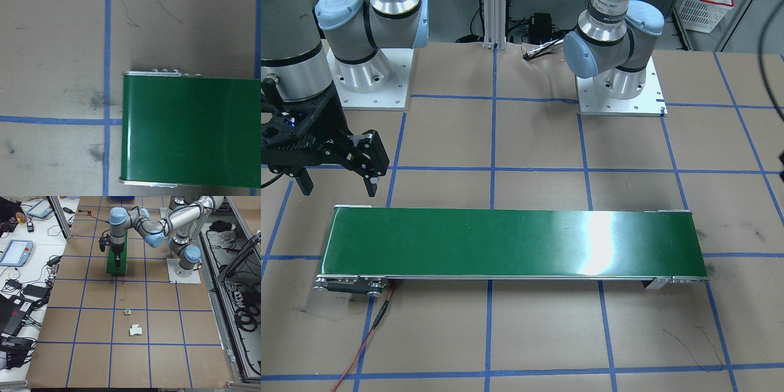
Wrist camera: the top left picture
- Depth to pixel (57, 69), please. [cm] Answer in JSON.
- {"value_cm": 43.8}
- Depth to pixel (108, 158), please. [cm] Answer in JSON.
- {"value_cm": 43.9}
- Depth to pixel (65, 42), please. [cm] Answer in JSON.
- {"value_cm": 43.6}
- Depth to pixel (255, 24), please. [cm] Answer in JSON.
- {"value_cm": 42.5}
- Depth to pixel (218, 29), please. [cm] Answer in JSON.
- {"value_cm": 42.7}
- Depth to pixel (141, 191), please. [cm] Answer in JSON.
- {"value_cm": 43.9}
